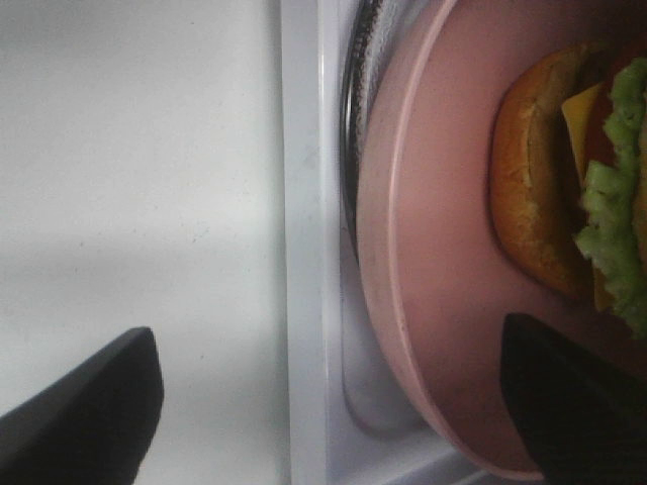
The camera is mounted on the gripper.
If the next step is grabbing the burger at pixel (x=551, y=193), which way, left or right in the camera image, should the gripper head?
Right.

In a sideways sweep starting at the far right edge of the camera view, does the gripper line up with the burger at pixel (x=551, y=193) after or before its current spot?
Before.

